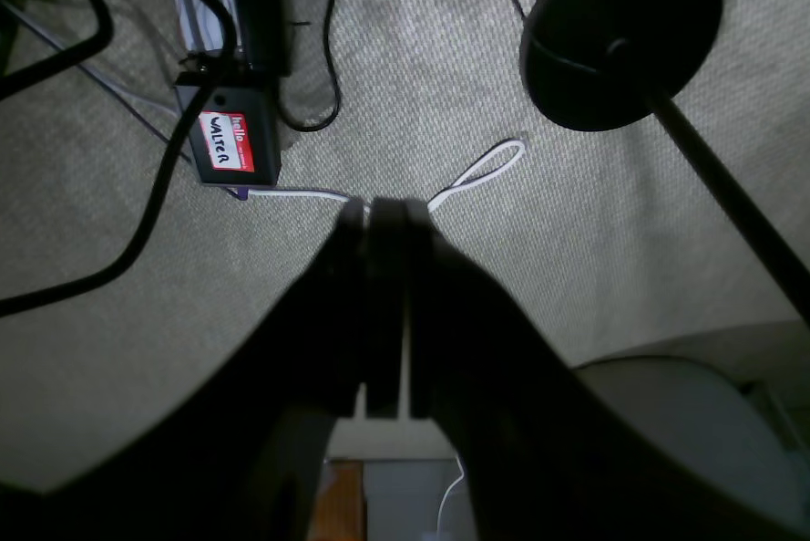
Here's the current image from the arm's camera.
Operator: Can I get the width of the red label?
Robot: 2.0 inches
